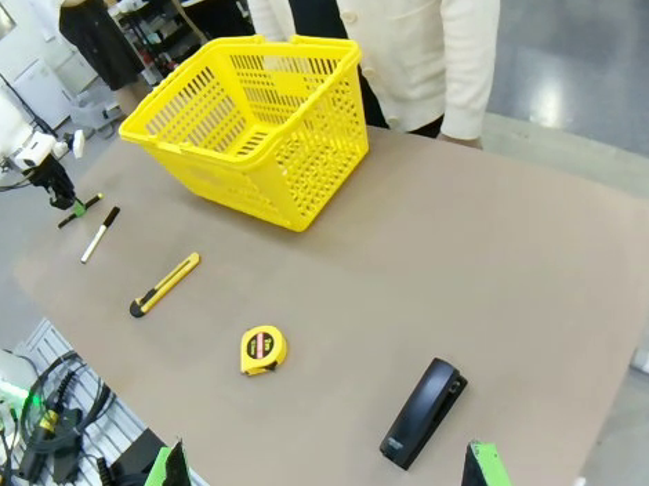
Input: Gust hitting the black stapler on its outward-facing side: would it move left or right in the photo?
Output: Left.
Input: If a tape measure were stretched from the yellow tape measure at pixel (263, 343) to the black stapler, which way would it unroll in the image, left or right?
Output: Right.
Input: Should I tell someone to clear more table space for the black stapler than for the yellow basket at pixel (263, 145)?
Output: No.
